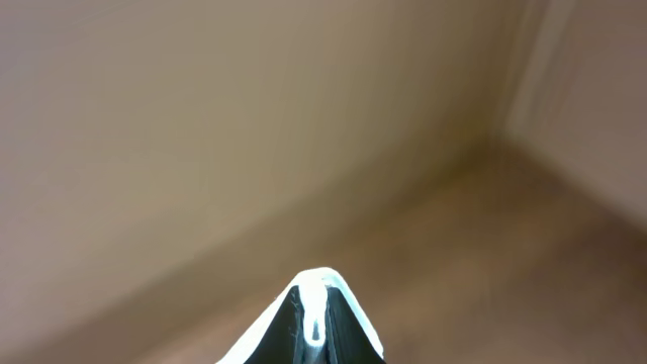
depth of the point at column 530, row 300
Report lengths in centimetres. Answer: 44.6 cm
What's the depth to the point at column 346, row 316 in centimetres? Answer: 7.1 cm
For the log: distance between the point at column 538, row 158 and the point at column 346, row 316 in centimetres? Answer: 62.3 cm
I want to know how far the point at column 278, row 226 is from the camera. Report lengths in centimetres. Answer: 49.6 cm
What is the true 3D distance from the point at column 598, row 83 to the point at column 530, row 300 in centimetres? Answer: 31.5 cm
Any idea how far the point at column 499, row 67 is from the point at column 278, row 226 in centimetres? Answer: 41.5 cm
Guess how far the point at column 598, row 83 is from the lens. Report lengths in centimetres. Answer: 45.0 cm
